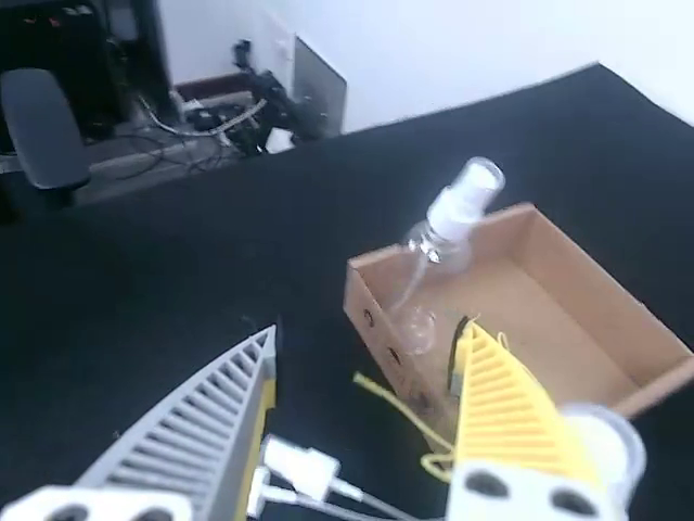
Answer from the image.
What depth would a depth sensor at the camera report for the spot at x=208, y=141? Answer in metres.
1.423 metres.
What distance is the spot at x=89, y=423 from the camera at? Answer in metres.
0.282 metres.
Give the depth of the spot at x=99, y=423 relative to the camera. Answer in metres.
0.283 metres.
Figure out whether the spot at x=485, y=446 or the spot at x=385, y=180 is nearer the camera.
The spot at x=485, y=446.
Which one is more in the foreground, the spot at x=299, y=308 or the spot at x=65, y=131?
The spot at x=299, y=308.
Quick check: how far is the spot at x=485, y=446 from the spot at x=299, y=308? Answer in metres.
0.268 metres.
